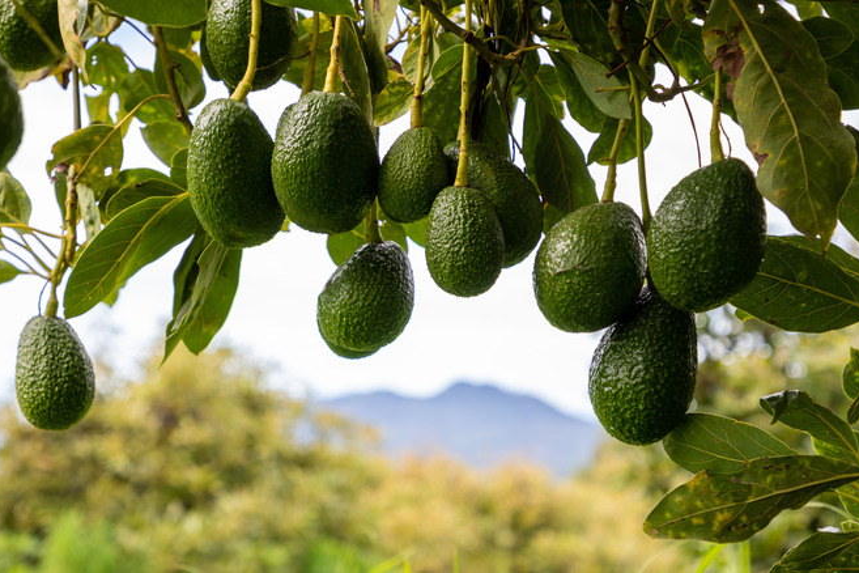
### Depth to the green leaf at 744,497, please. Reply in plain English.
Relative to the camera, the green leaf at 744,497 sits at a depth of 71.1 cm.

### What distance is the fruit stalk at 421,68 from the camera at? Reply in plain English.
The fruit stalk at 421,68 appears at a camera distance of 69.7 cm.

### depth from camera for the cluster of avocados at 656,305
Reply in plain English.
Relative to the camera, the cluster of avocados at 656,305 sits at a depth of 65.0 cm.

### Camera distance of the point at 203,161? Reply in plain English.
The distance from the camera to the point at 203,161 is 66.2 cm.

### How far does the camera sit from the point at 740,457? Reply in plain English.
Measured from the camera, the point at 740,457 is 70.4 cm away.

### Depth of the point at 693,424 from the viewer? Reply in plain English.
The point at 693,424 is at a depth of 67.2 cm.

